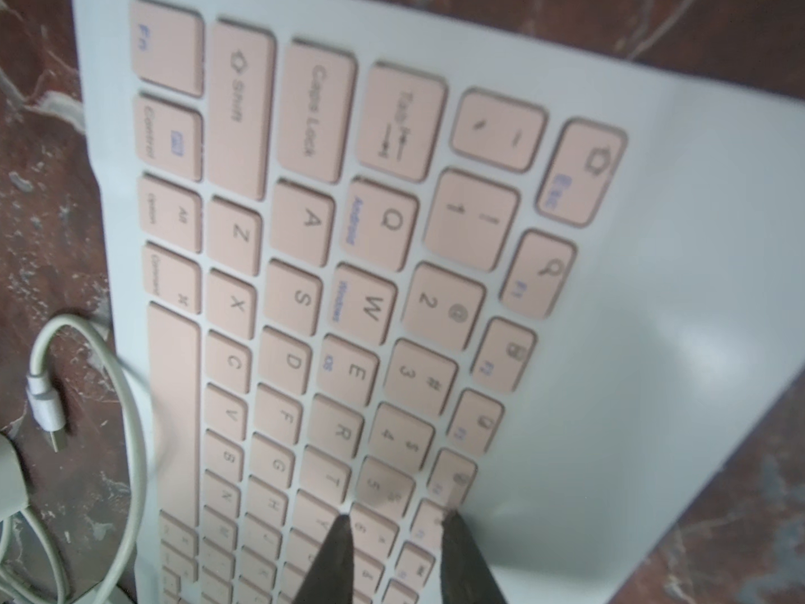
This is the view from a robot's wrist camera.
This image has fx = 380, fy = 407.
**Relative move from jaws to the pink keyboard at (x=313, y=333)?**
Shift 2.0 centimetres to the left, 4.4 centimetres up and 1.7 centimetres forward.

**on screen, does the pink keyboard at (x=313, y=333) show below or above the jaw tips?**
In the shot, the pink keyboard at (x=313, y=333) is above the jaw tips.

